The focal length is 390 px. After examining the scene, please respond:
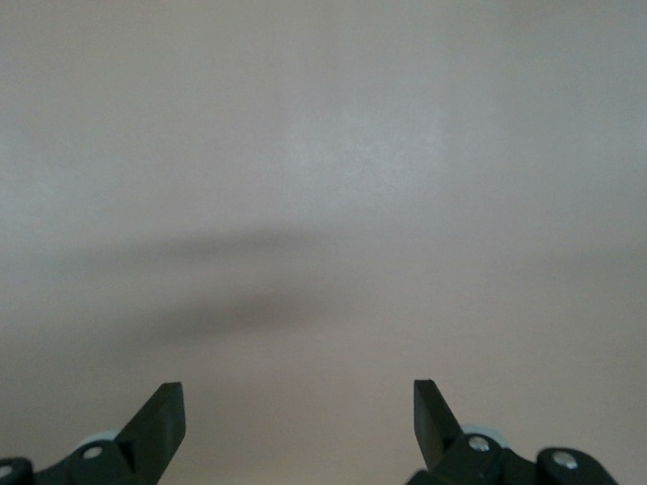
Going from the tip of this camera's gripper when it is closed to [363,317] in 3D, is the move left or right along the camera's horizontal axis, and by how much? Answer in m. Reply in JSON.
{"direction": "right", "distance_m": 0.060}

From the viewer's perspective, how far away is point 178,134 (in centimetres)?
47.0

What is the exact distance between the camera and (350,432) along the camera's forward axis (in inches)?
20.95

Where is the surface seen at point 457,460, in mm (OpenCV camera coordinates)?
(33, 55, 99)

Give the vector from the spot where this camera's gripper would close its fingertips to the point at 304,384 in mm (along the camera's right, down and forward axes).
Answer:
(-18, 127, 356)

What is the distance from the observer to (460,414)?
53.5 centimetres

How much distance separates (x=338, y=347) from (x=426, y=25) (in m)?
0.417

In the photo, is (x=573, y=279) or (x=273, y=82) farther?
(x=573, y=279)

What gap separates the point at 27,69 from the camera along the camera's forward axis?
453mm

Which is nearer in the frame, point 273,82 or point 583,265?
point 273,82

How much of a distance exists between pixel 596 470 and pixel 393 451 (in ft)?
1.659

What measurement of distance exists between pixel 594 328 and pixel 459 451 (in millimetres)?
551

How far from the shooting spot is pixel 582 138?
50.2 cm

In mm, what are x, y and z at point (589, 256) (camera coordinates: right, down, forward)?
(355, 16, 522)

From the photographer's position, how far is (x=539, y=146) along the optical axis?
0.500 meters

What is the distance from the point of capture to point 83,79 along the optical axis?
457 millimetres

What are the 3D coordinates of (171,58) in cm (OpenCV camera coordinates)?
(-18.3, -22.0, 46.0)

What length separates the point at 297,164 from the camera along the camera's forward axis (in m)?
0.483

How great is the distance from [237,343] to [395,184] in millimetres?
288

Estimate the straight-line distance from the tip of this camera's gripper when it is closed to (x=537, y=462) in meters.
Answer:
0.091

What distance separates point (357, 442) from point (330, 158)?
0.385 m

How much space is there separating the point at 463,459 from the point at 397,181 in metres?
0.421

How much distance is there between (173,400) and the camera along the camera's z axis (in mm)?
139

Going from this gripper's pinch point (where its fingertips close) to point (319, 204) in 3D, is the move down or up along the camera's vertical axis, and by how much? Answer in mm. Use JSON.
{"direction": "up", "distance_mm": 109}
